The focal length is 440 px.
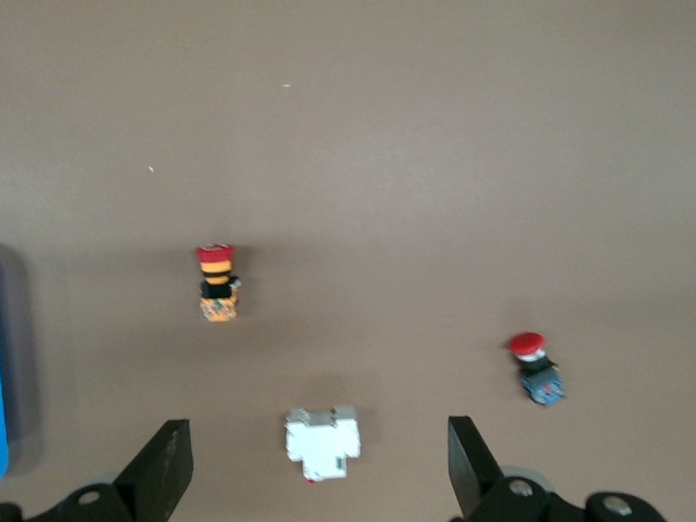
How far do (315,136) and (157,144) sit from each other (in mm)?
163

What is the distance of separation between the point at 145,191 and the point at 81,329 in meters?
0.167

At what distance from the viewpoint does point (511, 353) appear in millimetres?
503

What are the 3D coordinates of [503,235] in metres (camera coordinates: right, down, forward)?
(0.172, -0.028, 0.483)

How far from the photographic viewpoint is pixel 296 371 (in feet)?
1.614

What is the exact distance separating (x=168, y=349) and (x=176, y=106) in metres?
0.259

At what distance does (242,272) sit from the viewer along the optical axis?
0.475 m

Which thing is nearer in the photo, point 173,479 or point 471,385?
point 173,479

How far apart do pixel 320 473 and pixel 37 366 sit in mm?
332

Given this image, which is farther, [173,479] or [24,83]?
[24,83]

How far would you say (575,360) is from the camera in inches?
19.99

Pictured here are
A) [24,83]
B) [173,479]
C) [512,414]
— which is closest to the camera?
[173,479]

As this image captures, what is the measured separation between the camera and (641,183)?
0.483 m

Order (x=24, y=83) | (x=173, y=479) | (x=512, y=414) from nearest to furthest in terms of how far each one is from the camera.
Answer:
(x=173, y=479) → (x=24, y=83) → (x=512, y=414)

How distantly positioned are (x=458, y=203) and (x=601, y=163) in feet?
0.543

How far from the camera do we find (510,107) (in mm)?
465

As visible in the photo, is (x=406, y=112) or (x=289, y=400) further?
(x=289, y=400)

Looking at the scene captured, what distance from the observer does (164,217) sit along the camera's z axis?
46.1cm

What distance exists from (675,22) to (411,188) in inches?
12.87

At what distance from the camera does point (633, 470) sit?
532 mm

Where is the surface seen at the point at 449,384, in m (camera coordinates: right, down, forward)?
(0.117, 0.144, 0.504)

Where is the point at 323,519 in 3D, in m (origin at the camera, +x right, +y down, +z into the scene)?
(-0.029, 0.311, 0.519)

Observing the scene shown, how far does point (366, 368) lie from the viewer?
1.629 feet
